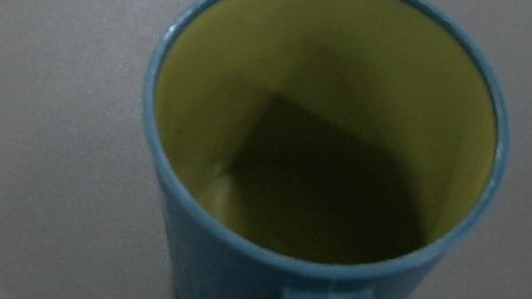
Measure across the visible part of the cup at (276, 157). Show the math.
Real size ~ 7.0 cm
Edges: (146, 82), (443, 254)
Apparent size = sqrt((443 - 146)**2 + (254 - 82)**2) = 343 px
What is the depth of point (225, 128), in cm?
20.8
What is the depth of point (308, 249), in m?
0.216
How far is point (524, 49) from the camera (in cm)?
28.1
